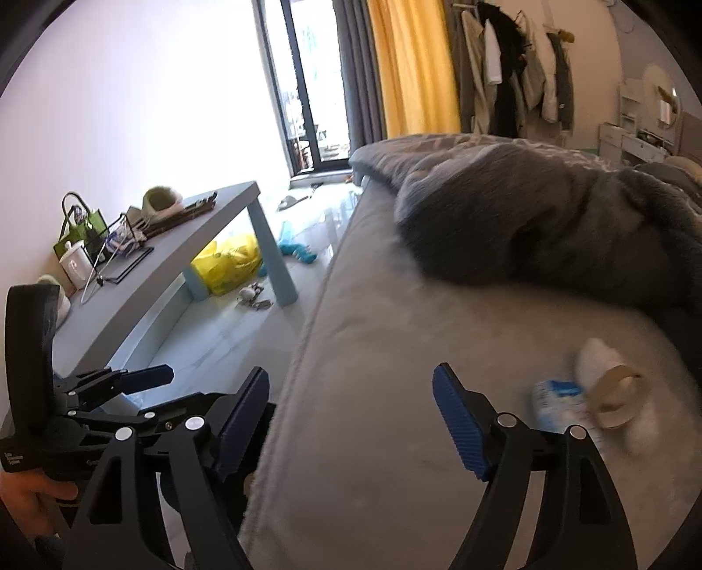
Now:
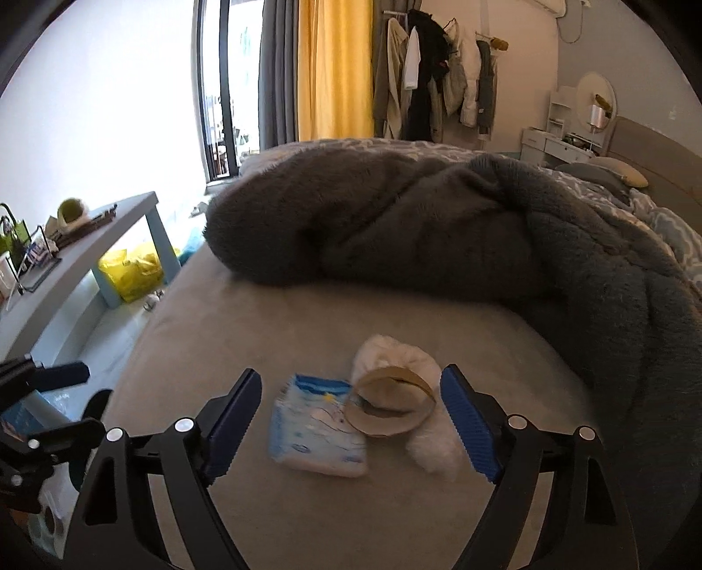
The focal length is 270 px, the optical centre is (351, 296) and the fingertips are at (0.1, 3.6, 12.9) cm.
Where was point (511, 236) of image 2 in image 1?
[657, 249]
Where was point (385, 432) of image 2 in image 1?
[615, 424]
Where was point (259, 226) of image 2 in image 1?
[487, 224]
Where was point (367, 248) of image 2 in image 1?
[578, 254]
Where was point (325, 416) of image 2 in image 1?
[572, 416]
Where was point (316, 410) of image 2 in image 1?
[566, 411]
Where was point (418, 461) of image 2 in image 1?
[630, 446]
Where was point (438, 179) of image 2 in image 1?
[608, 190]
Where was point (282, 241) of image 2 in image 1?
[504, 242]
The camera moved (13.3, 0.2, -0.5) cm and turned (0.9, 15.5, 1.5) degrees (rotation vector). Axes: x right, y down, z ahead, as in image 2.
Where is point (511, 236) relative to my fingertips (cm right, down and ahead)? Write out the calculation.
Match in image 1: (657, 249)
Lens distortion: too large to triangulate
Depth by eye ≈ 24.0 cm
Right of the camera ≈ 16.7 cm
Down from the camera ≈ -6.3 cm
Offset = (right, down, depth) - fingertips = (16.7, -6.3, 24.0) - (0.1, 3.6, 12.9) = (16.6, -9.9, 11.1) cm
Would the fingertips close on that exact spot? no
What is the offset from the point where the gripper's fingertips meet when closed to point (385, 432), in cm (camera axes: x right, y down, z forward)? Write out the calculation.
Match in image 1: (615, 424)
Lens distortion: too large to triangulate
Depth by eye ≈ 15.2 cm
Right of the camera ≈ 2.2 cm
Down from the camera ≈ 8.4 cm
Offset = (right, down, depth) - fingertips = (2.2, 8.4, 15.2) - (0.1, 3.6, 12.9) = (2.1, 4.8, 2.3) cm
Would the fingertips close on that exact spot? no
